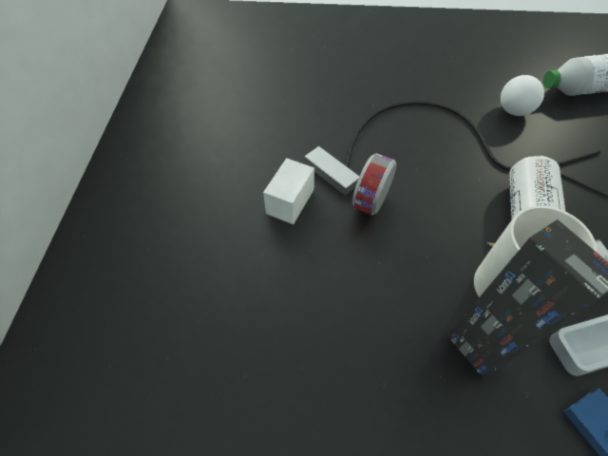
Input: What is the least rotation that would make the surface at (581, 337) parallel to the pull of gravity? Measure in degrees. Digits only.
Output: 90
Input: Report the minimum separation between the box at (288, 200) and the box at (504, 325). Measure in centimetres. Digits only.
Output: 25.8
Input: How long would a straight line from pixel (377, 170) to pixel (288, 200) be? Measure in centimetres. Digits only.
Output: 12.8
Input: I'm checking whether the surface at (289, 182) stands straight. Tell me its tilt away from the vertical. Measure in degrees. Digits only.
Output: 90
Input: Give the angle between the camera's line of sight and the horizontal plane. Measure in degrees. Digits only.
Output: 56
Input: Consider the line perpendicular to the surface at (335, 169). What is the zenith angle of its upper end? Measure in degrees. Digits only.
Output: 0
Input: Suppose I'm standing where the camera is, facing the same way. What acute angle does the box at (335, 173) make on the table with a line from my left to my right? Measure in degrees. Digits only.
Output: 46
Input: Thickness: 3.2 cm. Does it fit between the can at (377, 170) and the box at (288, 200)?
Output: Yes
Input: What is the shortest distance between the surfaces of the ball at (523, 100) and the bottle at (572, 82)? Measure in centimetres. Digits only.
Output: 3.9
